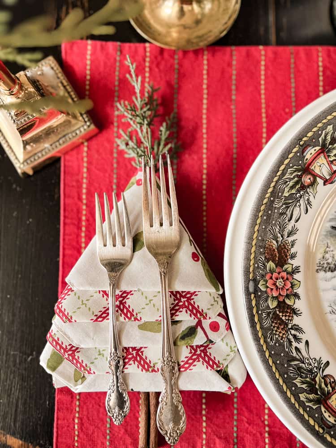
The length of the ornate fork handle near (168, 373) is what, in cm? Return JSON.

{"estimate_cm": 13}

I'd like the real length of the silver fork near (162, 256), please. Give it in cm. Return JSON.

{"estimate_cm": 20}

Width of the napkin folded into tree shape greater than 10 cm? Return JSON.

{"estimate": true}

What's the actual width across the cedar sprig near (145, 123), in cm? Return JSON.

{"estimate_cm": 4}

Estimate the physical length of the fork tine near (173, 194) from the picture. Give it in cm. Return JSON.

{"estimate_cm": 5}

